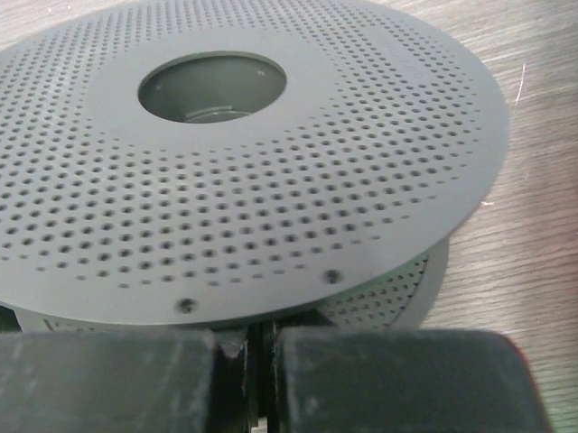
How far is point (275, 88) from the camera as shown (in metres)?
0.137

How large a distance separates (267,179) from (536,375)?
0.498ft

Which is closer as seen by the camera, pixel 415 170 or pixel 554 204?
pixel 415 170

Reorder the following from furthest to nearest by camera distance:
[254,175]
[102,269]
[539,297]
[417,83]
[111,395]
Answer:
[539,297] > [417,83] > [254,175] > [102,269] > [111,395]

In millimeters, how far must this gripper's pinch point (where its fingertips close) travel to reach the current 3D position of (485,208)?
124

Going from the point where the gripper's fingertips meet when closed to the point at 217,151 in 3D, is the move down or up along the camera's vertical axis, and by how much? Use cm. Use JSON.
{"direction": "up", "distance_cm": 3.7}

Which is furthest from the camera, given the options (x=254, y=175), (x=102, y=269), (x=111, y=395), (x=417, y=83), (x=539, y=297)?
(x=539, y=297)

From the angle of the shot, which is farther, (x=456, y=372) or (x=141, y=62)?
(x=141, y=62)

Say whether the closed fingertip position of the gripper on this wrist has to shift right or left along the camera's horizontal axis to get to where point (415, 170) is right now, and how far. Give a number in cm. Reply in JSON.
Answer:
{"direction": "right", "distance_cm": 4.3}

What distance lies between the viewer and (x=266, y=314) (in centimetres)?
7.4

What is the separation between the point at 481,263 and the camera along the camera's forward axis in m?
0.192

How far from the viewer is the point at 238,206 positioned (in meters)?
0.092

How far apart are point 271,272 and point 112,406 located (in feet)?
0.167

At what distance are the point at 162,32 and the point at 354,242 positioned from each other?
111 millimetres

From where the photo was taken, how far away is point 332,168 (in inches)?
4.06

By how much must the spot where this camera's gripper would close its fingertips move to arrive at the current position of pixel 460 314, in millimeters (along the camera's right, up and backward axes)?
(89, -26, -35)

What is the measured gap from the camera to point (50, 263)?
79mm

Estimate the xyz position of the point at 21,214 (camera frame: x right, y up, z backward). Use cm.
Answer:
(-6.2, 0.1, -8.8)

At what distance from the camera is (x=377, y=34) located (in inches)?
5.85

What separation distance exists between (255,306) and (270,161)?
0.141 ft

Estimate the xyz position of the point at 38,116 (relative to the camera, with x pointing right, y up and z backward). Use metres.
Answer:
(-0.074, 0.029, -0.111)

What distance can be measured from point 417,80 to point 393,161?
41 mm

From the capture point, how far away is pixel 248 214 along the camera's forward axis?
0.296 feet

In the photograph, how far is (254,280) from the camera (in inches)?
3.07

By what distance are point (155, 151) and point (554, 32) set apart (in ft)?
0.835

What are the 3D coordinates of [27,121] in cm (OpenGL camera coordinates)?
(-7.6, 2.8, -11.0)

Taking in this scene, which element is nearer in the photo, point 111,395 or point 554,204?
point 111,395
